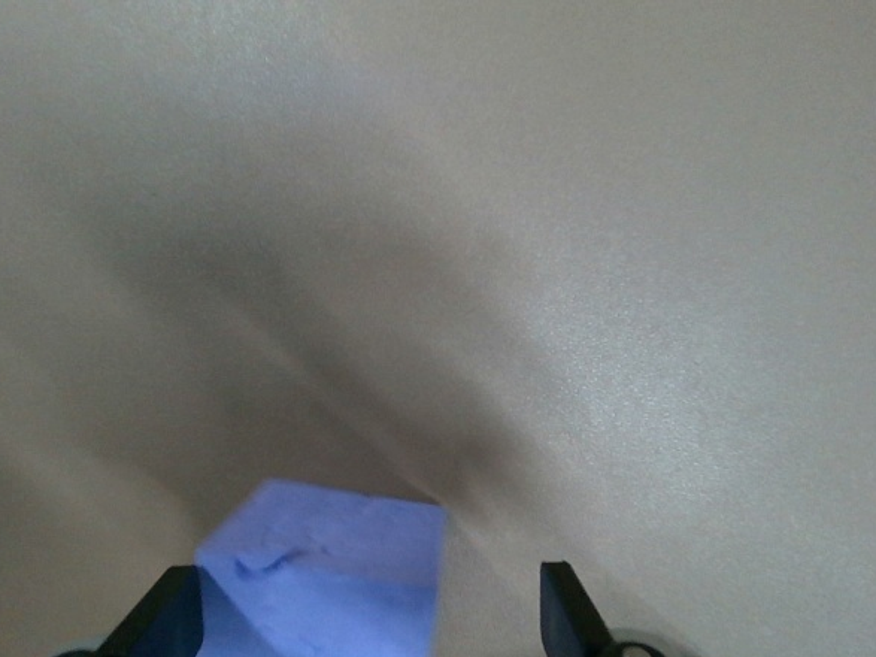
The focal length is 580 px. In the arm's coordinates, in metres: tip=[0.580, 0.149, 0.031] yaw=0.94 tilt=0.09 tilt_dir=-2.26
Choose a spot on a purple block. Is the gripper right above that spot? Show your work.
Purple block: at (324, 598)
Where the gripper would land: (371, 571)
Gap right in the picture: about -0.007 m
Gap up in the picture: about 0.007 m, after correcting for the viewing angle (in raw pixels, the point is below the landing spot)
Picture right, in the arm's axes = (cos(yaw), sin(yaw)) = (cos(0.94), sin(0.94)) = (0.590, 0.808)
Picture up, in the arm's axes = (-sin(yaw), cos(yaw)) = (-0.808, 0.590)
Move = gap right * picture right + gap up * picture up = -0.007 * (0.590, 0.808) + 0.007 * (-0.808, 0.590) = (-0.010, -0.002) m
Target = tip + move = (0.580, 0.149) + (-0.010, -0.002) = (0.570, 0.147) m
Distance to move = sqrt((-0.010)^2 + (-0.002)^2) = 0.010 m
Lined up (within 0.02 m)? 0.010 < 0.02, so yes
